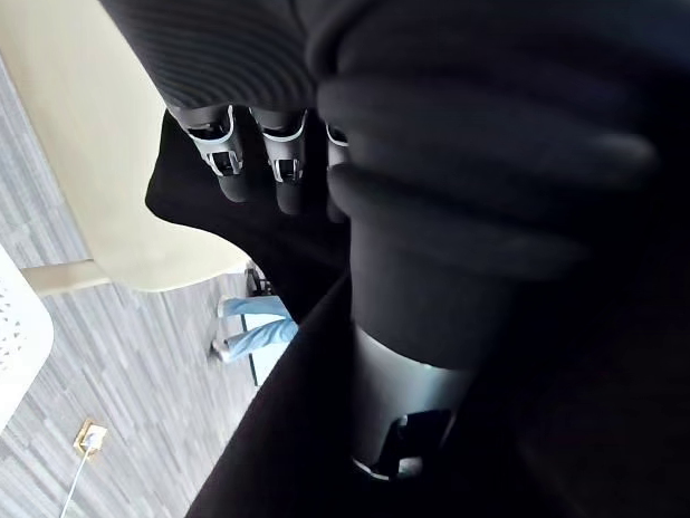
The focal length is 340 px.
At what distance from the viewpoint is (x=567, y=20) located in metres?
0.040

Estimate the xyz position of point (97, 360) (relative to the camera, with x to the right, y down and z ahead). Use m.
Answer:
(-0.828, 0.340, 1.135)

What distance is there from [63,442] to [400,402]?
1.316 meters

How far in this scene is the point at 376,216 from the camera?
2.17 inches

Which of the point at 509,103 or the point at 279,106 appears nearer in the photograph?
the point at 509,103

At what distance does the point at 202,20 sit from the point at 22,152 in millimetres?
1202

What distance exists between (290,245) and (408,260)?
103 mm

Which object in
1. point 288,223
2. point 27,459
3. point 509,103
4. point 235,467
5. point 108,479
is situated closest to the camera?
point 509,103

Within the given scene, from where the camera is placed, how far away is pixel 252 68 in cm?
6.9

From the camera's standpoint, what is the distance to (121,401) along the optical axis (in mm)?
1246

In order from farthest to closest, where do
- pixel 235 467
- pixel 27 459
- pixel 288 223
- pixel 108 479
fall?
1. pixel 108 479
2. pixel 27 459
3. pixel 288 223
4. pixel 235 467

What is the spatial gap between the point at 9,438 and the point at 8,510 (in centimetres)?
17.2

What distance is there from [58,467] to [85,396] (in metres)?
0.197

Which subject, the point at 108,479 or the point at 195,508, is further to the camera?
the point at 108,479

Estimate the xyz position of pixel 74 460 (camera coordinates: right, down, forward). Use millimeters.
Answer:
(-811, 605, 998)

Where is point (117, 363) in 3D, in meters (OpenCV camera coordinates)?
(-0.831, 0.384, 1.238)

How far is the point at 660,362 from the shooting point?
0.051m

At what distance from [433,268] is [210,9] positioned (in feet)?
0.184

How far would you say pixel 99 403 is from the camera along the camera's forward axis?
113.2 cm

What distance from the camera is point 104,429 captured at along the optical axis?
114.1 centimetres

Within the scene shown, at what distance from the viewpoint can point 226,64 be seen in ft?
0.225

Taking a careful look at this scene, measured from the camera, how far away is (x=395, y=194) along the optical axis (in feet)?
0.176

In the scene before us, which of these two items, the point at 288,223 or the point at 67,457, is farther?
the point at 67,457
